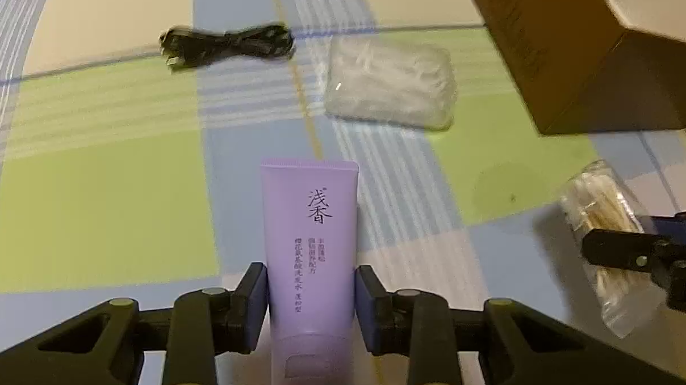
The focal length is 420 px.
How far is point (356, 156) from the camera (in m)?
0.262
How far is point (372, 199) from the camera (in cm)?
24.8
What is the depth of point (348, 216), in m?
0.148
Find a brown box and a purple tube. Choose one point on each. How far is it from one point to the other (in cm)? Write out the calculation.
Brown box: at (631, 53), depth: about 20.2 cm
Purple tube: at (310, 198), depth: about 14.7 cm
Difference in the image plane: about 21.6 cm
Depth difference = 20.2 - 14.7 = 5.5 cm
Straight-line distance = sqrt(difference in the image plane^2 + depth difference^2) = sqrt(21.6^2 + 5.5^2) = 22.3 cm
